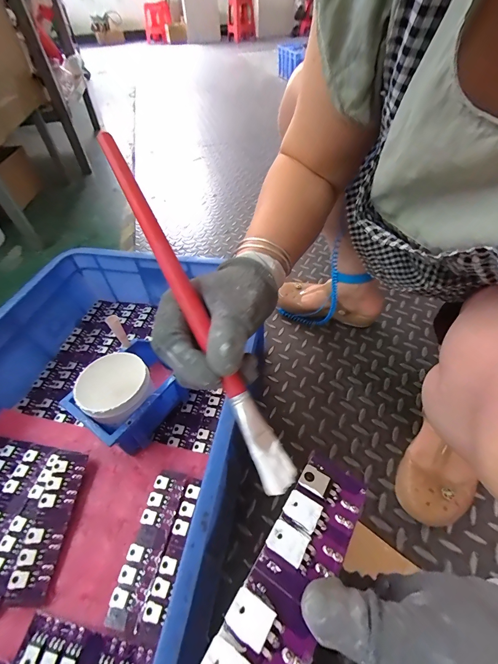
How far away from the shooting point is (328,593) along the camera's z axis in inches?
5.55

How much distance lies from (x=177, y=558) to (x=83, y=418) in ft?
0.679

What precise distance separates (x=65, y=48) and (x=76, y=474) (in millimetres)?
1859

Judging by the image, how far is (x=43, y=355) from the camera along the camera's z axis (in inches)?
21.68

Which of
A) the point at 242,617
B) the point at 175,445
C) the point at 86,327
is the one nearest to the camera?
the point at 242,617

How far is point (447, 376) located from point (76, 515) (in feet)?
1.483

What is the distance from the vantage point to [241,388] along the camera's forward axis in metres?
0.191

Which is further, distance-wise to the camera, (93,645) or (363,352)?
(363,352)

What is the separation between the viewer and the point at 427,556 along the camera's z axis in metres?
0.406

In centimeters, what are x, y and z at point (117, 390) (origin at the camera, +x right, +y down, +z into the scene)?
(-20.6, 9.2, 46.4)

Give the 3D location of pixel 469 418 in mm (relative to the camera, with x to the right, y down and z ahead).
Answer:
(142, 56, 190)

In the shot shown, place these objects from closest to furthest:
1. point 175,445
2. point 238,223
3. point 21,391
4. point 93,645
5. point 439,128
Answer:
point 439,128 → point 93,645 → point 175,445 → point 21,391 → point 238,223

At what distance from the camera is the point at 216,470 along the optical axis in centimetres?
30.4

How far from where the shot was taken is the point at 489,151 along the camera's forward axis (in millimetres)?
152

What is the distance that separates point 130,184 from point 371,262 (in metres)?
0.333

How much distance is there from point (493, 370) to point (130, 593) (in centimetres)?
41.1

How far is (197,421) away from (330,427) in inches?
9.37

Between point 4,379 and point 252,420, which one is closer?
point 252,420

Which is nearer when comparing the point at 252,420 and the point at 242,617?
the point at 242,617

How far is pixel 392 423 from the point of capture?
20.89 inches

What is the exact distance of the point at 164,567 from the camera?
0.336 m

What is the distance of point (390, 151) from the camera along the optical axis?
0.667 ft

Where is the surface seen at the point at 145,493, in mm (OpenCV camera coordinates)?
(-140, 219, 401)
